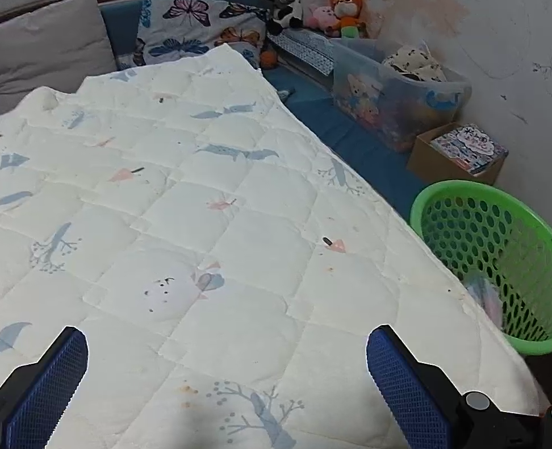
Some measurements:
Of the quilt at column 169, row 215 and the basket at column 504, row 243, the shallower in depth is the quilt.
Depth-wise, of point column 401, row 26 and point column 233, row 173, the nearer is point column 233, row 173.
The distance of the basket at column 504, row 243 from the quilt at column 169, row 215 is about forty-eight centimetres.
